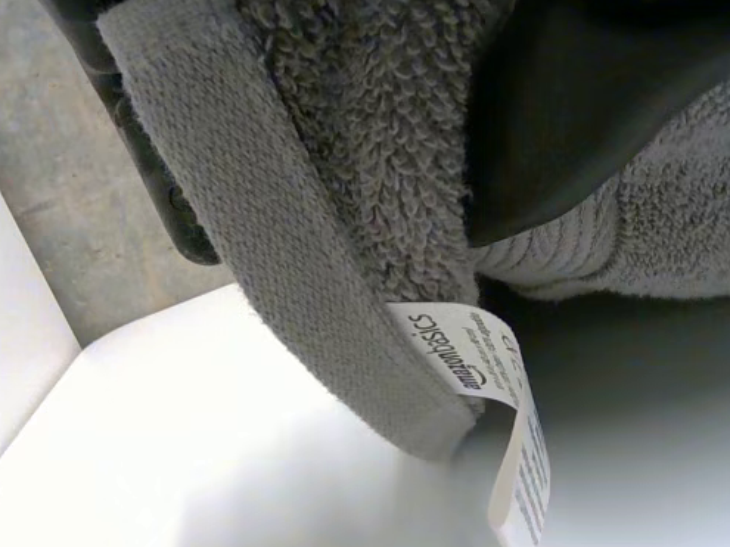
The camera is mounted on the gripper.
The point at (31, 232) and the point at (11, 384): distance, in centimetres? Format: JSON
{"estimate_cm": 17.2}
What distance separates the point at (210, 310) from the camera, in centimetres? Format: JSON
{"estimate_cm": 54.8}
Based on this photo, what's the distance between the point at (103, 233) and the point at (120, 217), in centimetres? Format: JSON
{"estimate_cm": 2.3}
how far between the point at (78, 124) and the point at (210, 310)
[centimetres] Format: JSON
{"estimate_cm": 21.5}
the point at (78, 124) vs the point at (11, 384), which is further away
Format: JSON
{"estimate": "point at (78, 124)"}
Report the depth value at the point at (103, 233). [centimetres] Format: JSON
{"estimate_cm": 57.4}
